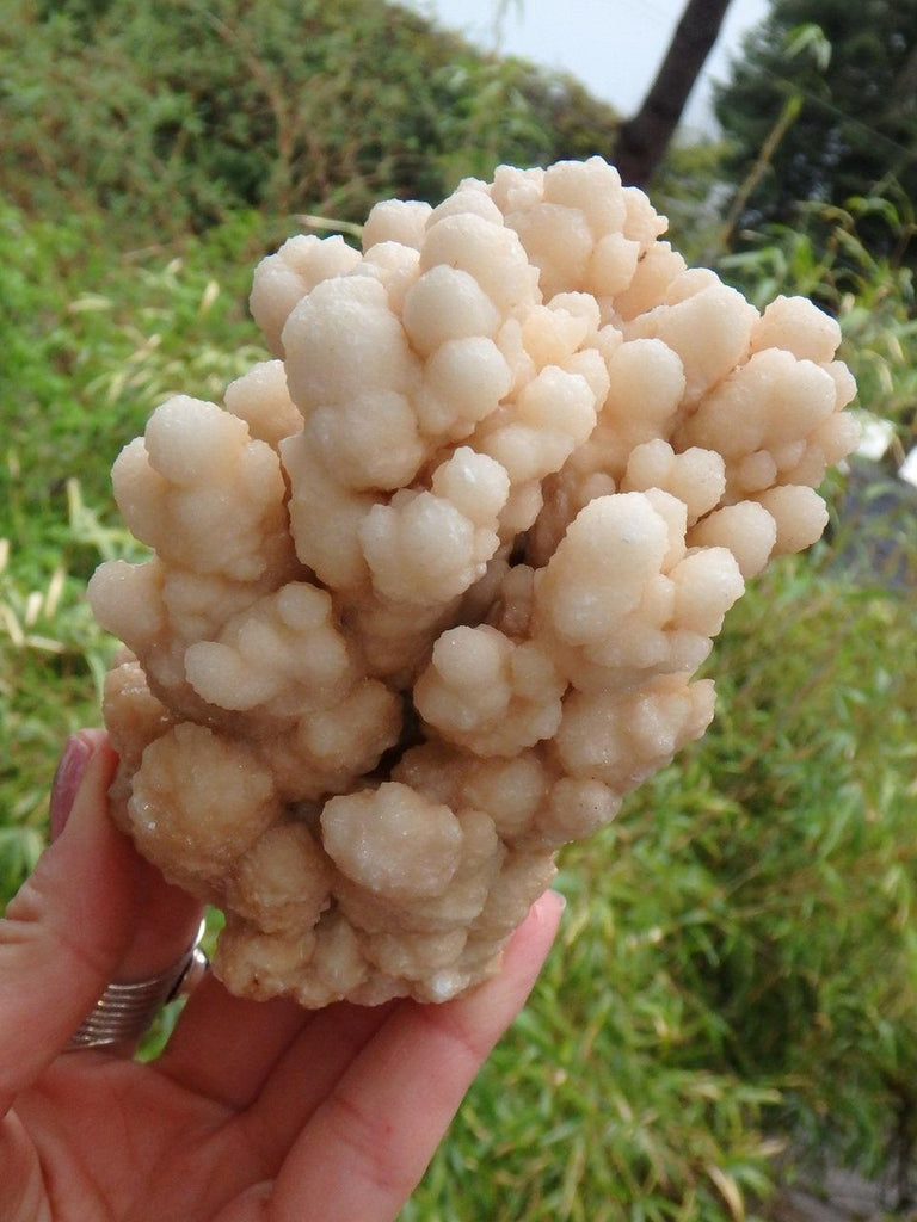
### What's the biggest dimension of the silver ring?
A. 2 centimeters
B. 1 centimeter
A

